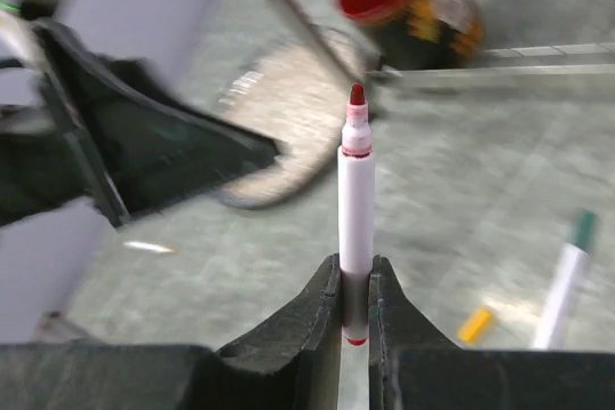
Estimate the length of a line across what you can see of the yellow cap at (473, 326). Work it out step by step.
True size: about 3.2 cm
Edge pixels: (461, 340), (489, 311)
Apparent size = sqrt((489 - 461)^2 + (340 - 311)^2) = 40 px
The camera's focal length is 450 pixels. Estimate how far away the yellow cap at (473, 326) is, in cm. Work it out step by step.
Distance = focal length * true size / apparent size = 450 * 3.2 / 40 = 36.0 cm
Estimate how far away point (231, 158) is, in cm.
23.8
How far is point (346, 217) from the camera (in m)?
0.117
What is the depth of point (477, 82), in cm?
43.2
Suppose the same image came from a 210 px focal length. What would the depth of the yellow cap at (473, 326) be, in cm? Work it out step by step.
Distance = focal length * true size / apparent size = 210 * 3.2 / 40 = 16.8 cm
